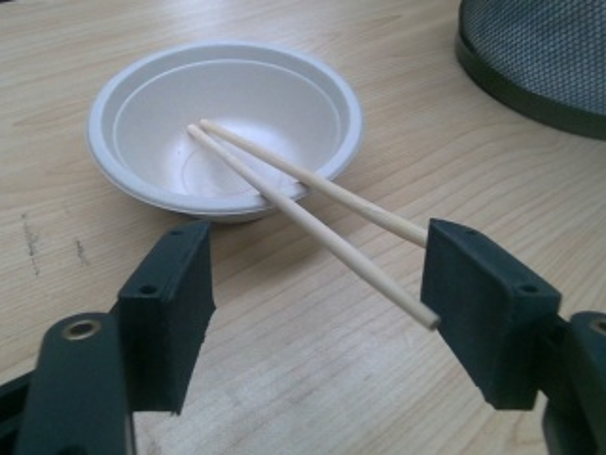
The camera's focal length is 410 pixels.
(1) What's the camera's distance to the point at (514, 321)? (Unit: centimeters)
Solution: 7.7 centimeters
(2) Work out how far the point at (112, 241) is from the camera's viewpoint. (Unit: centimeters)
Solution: 19.8 centimeters
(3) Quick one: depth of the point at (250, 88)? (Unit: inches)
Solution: 9.2 inches
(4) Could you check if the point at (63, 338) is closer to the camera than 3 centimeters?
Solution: no
